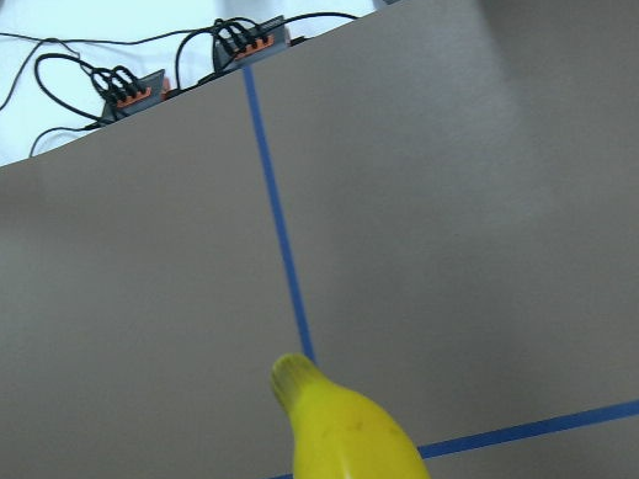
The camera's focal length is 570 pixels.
closest to cam between the spot at pixel x=235, y=424 and the spot at pixel x=634, y=139?
[a] the spot at pixel x=634, y=139
[b] the spot at pixel x=235, y=424
-> a
Is the spot at pixel x=223, y=425 less than 230 mm from the camera?
[a] Yes
[b] No
-> b
Now find how far the spot at pixel x=30, y=318 is from the spot at pixel x=634, y=139.
[a] 616 mm
[b] 404 mm
[c] 939 mm
-> a
I'd like the distance from the camera to the spot at pixel x=30, y=318.
[a] 1135 mm
[b] 2059 mm
[c] 345 mm
[d] 625 mm
-> d
What distance separates the spot at pixel x=464, y=106 from the spot at pixel x=414, y=174?
[a] 35 mm
[b] 74 mm
[c] 51 mm
[d] 107 mm
-> b
